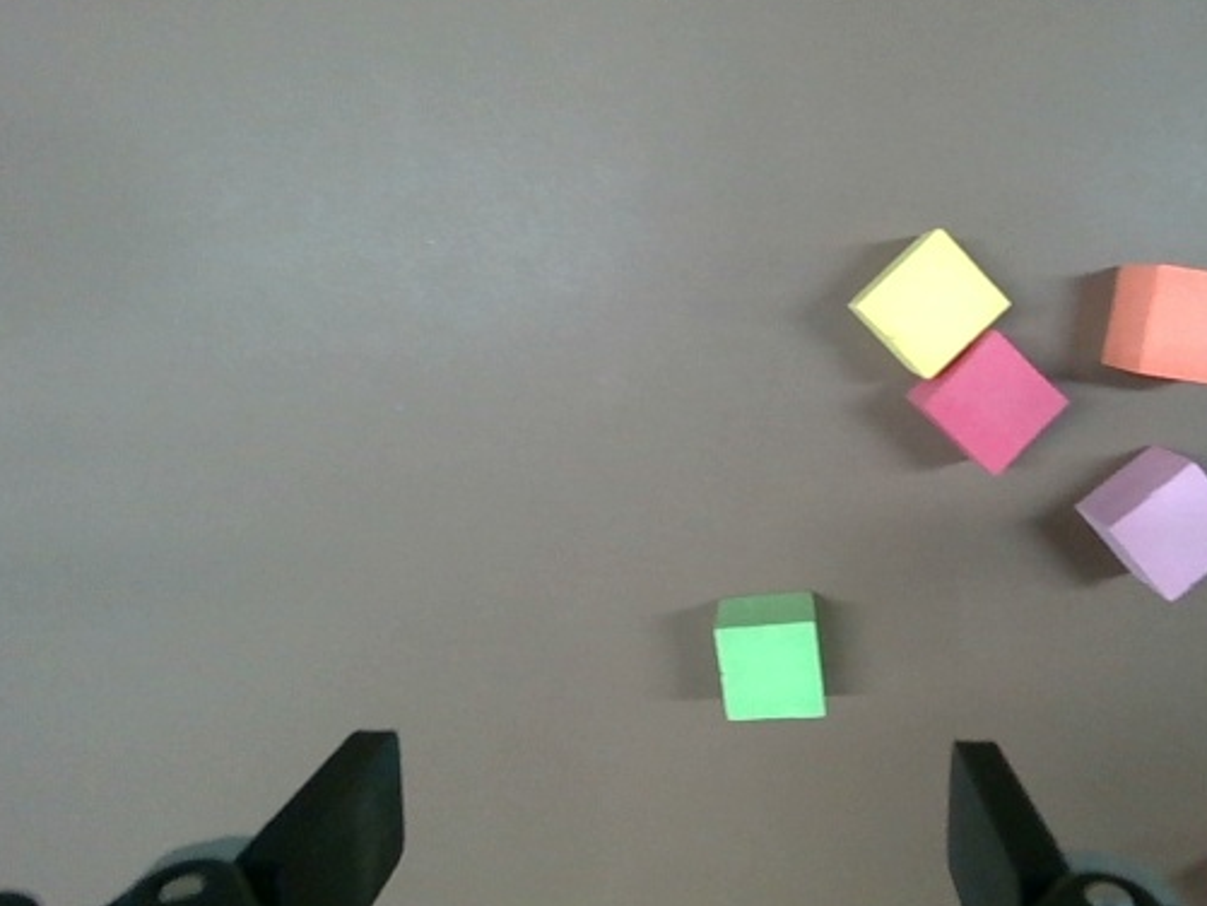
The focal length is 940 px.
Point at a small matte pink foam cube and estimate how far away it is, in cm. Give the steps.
Position in the image: (993, 403)
Edge pixels: (949, 438), (1027, 360)
Size in pixels = sqrt((1027 - 949)^2 + (438 - 360)^2) = 110 px
Physical size: about 6.2 cm
Depth = focal length * physical size / size in pixels = 940 * 6.2 / 110 = 53.0 cm
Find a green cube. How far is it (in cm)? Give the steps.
Position in the image: (767, 632)
Edge pixels: (762, 597), (774, 717)
Size in pixels = sqrt((774 - 762)^2 + (717 - 597)^2) = 121 px
Physical size: about 7.4 cm
Depth = focal length * physical size / size in pixels = 940 * 7.4 / 121 = 57.5 cm
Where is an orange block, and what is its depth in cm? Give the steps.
Position in the image: (1179, 324)
Edge pixels: (1175, 377), (1191, 267)
Size in pixels = sqrt((1191 - 1175)^2 + (377 - 267)^2) = 111 px
Physical size: about 6.1 cm
Depth = focal length * physical size / size in pixels = 940 * 6.1 / 111 = 51.7 cm
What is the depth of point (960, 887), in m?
0.145
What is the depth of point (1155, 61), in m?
0.555
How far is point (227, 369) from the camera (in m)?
0.600
